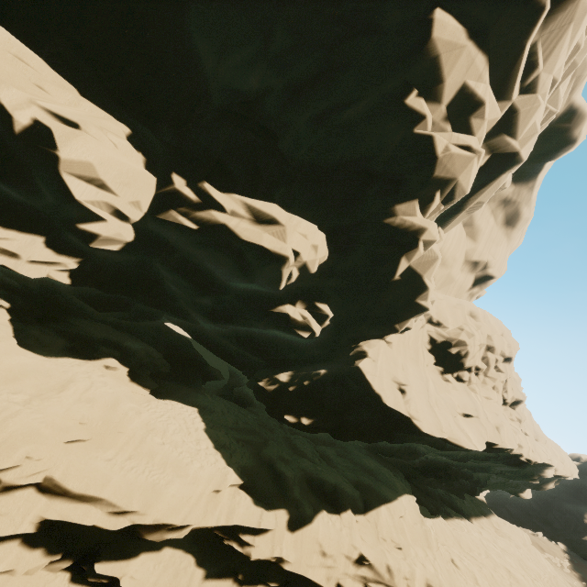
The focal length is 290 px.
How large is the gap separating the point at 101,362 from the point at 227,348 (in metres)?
8.15

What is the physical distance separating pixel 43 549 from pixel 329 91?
19.5m

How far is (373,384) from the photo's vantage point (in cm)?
1382

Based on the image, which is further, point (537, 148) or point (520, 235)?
point (520, 235)

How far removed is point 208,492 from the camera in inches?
436

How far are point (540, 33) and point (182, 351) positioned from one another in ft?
82.9

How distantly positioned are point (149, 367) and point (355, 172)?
14532 mm

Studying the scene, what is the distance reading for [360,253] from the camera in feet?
50.4

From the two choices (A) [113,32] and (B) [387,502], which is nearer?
(A) [113,32]

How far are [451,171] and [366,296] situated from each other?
7.34 meters

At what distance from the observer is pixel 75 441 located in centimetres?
967

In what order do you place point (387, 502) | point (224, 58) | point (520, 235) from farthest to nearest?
point (520, 235) → point (387, 502) → point (224, 58)

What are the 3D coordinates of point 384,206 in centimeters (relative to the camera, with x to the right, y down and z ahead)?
(446, -424, 1434)

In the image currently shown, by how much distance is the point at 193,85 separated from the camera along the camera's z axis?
14086mm

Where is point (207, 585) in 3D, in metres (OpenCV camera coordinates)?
(-3.05, 10.37, 10.42)

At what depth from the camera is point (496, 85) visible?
14023 mm

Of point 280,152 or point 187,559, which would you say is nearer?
point 187,559

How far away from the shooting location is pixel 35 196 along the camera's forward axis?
9961 millimetres

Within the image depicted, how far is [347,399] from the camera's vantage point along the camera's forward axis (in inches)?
564

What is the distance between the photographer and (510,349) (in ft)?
63.1

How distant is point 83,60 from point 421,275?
1743cm

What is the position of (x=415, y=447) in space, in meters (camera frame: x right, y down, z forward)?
(9.18, 11.52, 22.02)

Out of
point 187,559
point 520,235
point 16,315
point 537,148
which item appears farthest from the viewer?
point 520,235
